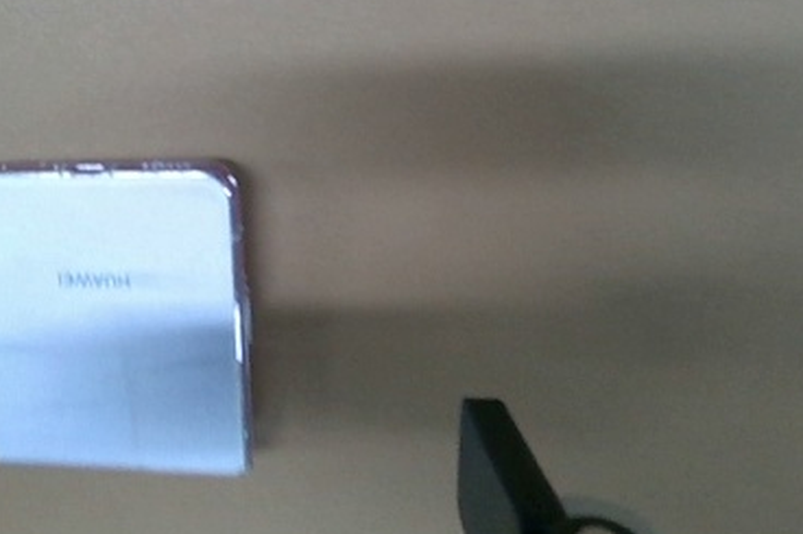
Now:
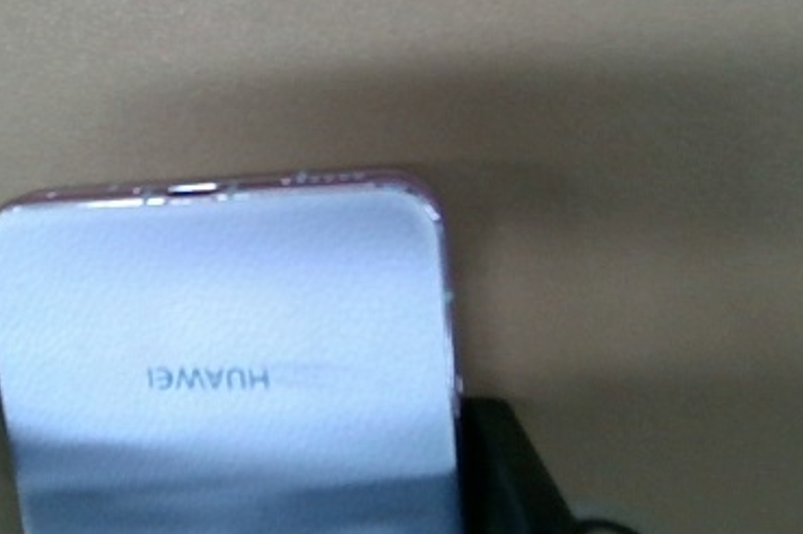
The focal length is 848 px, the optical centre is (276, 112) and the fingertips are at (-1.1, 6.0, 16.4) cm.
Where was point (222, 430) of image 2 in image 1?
[101, 310]
